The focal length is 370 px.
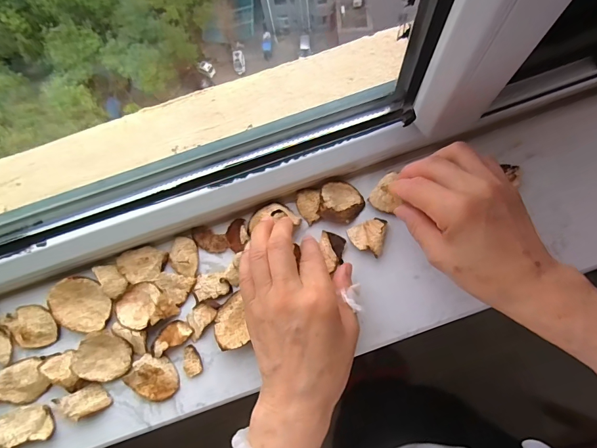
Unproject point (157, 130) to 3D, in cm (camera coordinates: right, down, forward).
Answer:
(-15.8, -10.5, 42.4)

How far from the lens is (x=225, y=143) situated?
35.3 centimetres

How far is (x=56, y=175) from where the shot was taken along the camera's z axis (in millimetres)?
416

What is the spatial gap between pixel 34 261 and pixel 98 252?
0.05m

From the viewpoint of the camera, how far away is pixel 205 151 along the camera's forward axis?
1.152 feet

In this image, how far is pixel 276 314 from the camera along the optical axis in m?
0.26

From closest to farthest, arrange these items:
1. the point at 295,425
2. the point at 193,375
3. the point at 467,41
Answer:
the point at 467,41
the point at 295,425
the point at 193,375

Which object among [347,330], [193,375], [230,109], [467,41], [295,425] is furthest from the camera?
[230,109]

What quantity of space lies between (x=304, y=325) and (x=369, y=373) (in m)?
0.96

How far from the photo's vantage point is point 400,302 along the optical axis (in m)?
0.33

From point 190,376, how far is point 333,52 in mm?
373

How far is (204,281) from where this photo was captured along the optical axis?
0.34m

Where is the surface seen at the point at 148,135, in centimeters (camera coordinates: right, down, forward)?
(-16.7, -9.9, 42.3)

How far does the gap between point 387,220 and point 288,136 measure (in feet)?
0.39

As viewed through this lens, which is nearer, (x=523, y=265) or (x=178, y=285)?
(x=523, y=265)

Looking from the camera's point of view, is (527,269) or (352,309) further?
(352,309)

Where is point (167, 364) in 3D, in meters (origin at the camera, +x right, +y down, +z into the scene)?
(-0.113, 0.122, 0.328)

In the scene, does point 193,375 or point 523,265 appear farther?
point 193,375

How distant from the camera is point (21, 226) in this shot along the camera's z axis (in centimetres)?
33.1

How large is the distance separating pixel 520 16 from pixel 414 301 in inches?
8.76

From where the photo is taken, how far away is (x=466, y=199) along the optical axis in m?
0.23

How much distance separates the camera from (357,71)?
41.0 cm

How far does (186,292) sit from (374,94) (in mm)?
246
